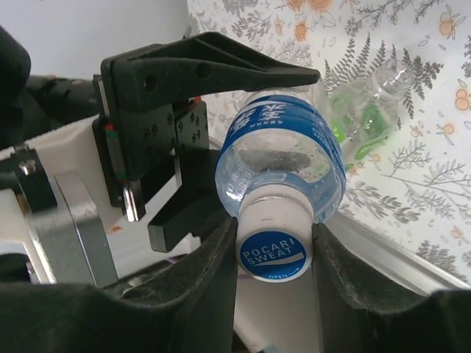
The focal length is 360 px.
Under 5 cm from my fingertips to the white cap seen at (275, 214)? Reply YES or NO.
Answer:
YES
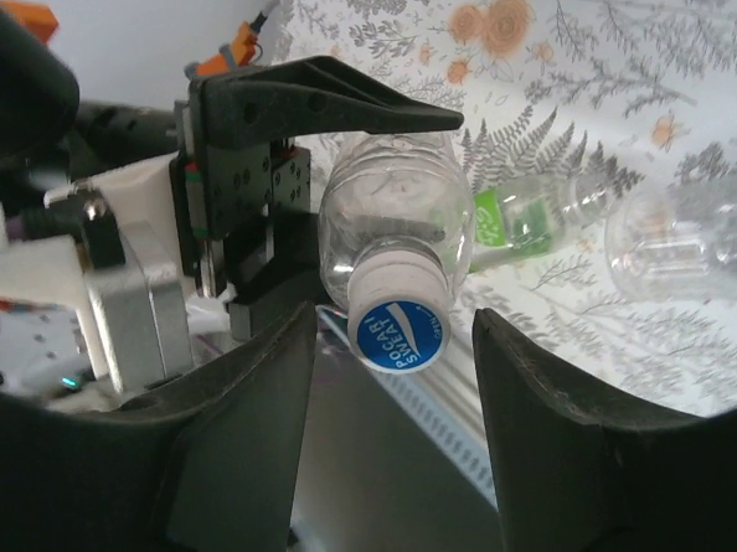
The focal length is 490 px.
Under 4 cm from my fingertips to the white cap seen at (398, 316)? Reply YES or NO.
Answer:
YES
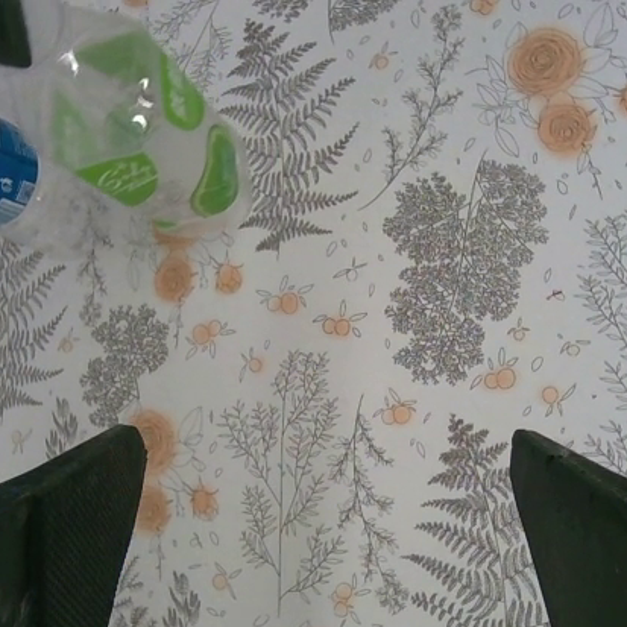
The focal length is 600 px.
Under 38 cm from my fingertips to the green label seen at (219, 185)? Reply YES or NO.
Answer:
YES
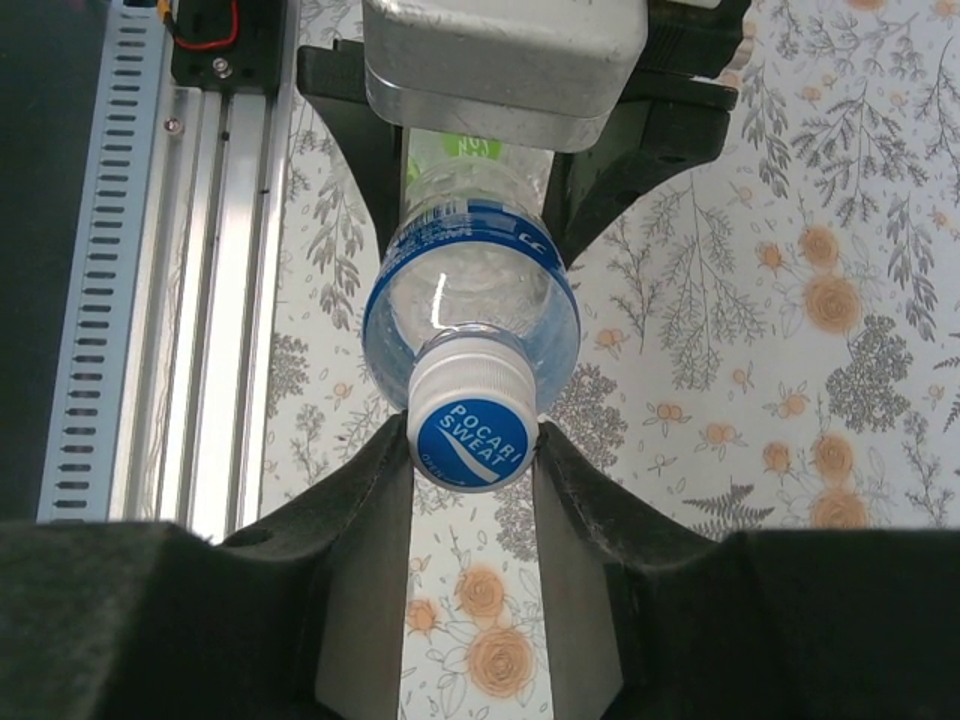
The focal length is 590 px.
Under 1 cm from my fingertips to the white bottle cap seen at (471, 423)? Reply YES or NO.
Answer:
NO
